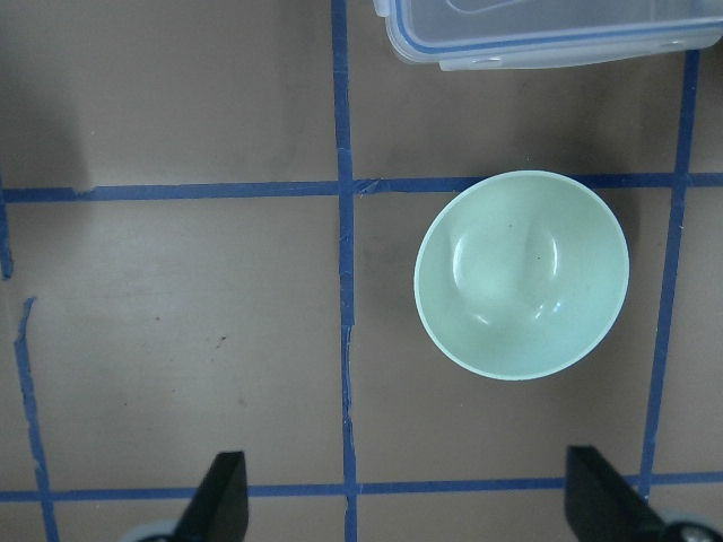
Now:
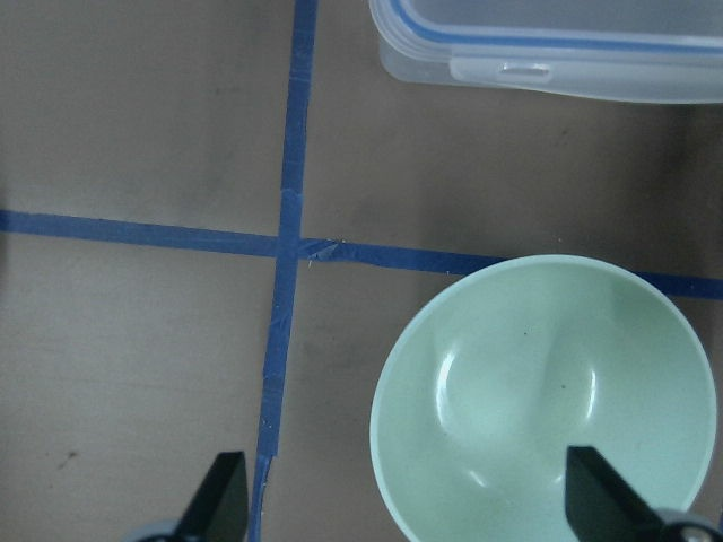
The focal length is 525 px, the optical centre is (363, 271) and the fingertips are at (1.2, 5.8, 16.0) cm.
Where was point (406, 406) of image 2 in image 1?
[435, 279]
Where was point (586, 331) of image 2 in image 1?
[549, 219]
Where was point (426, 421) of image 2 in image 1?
[449, 289]
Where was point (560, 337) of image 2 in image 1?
[533, 225]
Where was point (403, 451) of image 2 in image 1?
[437, 307]
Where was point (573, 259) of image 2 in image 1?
[530, 173]
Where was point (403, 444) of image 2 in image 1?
[436, 302]
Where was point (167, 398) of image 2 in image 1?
[279, 295]
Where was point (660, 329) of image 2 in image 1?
[590, 211]
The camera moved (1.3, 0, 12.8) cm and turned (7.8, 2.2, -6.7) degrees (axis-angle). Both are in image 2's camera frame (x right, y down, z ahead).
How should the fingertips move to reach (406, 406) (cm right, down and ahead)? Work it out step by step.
Match in image 1: (435, 279)
Lens distortion: small
Without the rotation = (435, 279) rotated by (-7.8, -2.2, 6.7) degrees = (410, 358)
Parallax in y = 358 − 406 = -48 px
Pixels from centre = 358 − 271 = 87 px
Depth = (focal length × move down − pixels from centre × move ahead) / parallax = (525 × 0 − 87 × 12.8) / (-48) = (0 − 1113.6) / (-48) = -1113.6 / (-48) = 23.2 cm
Right of the camera = (x − centre x) × depth / focal length = (406 − 363) × 23.2 / 525 = 1.9 cm
Down from the camera = (y − centre y) × depth / focal length = (406 − 271) × 23.2 / 525 = 6.0 cm
From the fingertips = (right, down, depth) − fingertips = (1.9, 6.0, 23.2) − (1.2, 5.8, 16.0) = (0.7, 0.2, 7.2) cm
Between the fingers? no
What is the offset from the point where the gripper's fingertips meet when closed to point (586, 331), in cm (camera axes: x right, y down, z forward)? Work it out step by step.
Match in image 1: (549, 219)
Lens distortion: small
Without the rotation = (549, 219) rotated by (-7.8, -2.2, 6.7) degrees = (527, 311)
Parallax in x = 527 − 586 = -59 px
Pixels from centre = 527 − 363 = 164 px
Depth = (focal length × move right − pixels from centre × move ahead) / parallax = (525 × 1.3 − 164 × 12.8) / (-59) = (682.5 − 2099.2) / (-59) = -1416.7 / (-59) = 24.0 cm
Right of the camera = (x − centre x) × depth / focal length = (586 − 363) × 24.0 / 525 = 10.2 cm
Down from the camera = (y − centre y) × depth / focal length = (331 − 271) × 24.0 / 525 = 2.7 cm
From the fingertips = (right, down, depth) − fingertips = (10.2, 2.7, 24.0) − (1.2, 5.8, 16.0) = (9.0, -3.1, 8.0) cm
Between the fingers? no
